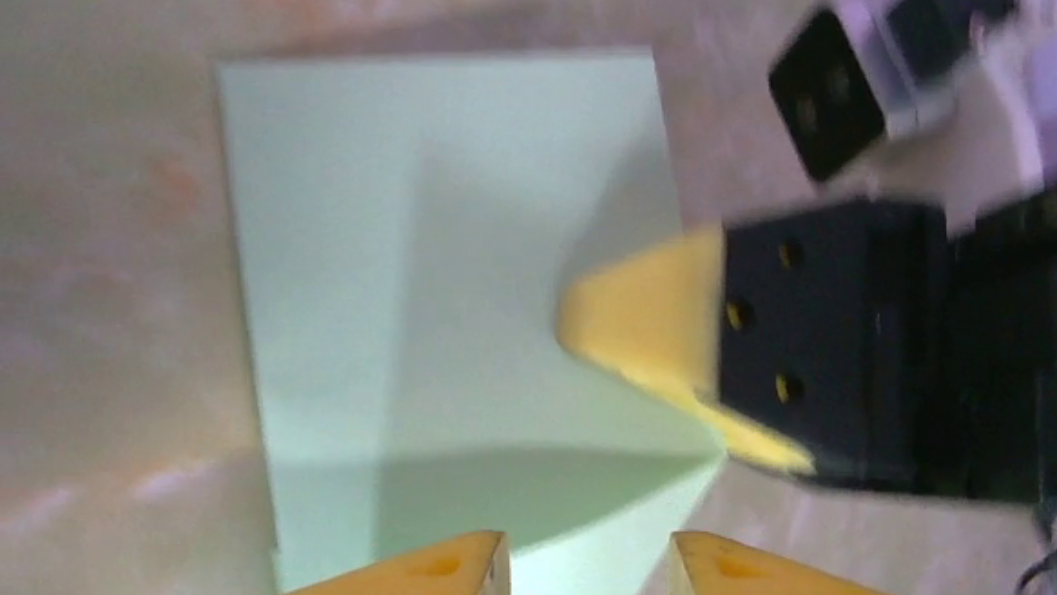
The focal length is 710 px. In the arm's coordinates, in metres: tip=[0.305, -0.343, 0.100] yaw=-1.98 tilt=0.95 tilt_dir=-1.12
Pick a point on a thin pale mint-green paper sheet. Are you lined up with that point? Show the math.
Thin pale mint-green paper sheet: pixel (421, 198)
Where the gripper would land if lowered vertically: (358, 479)
Error right in the picture ≈ 0.010 m
Error up in the picture ≈ 0.062 m
Picture right, in the arm's axes = (cos(yaw), sin(yaw)) = (cos(-1.98), sin(-1.98)) = (-0.398, -0.917)
Picture up, in the arm's axes = (-sin(yaw), cos(yaw)) = (0.917, -0.398)
Move = error right × picture right + error up × picture up = 0.010 × (-0.398, -0.917) + 0.062 × (0.917, -0.398) = (0.053, -0.034) m
Target = tip + move = (0.305, -0.343) + (0.053, -0.034) = (0.358, -0.377) m
Distance to move = √(0.053² + (-0.034)²) = 0.063 m
Lined up (within 0.02 m)? 0.063 ≥ 0.02, so no
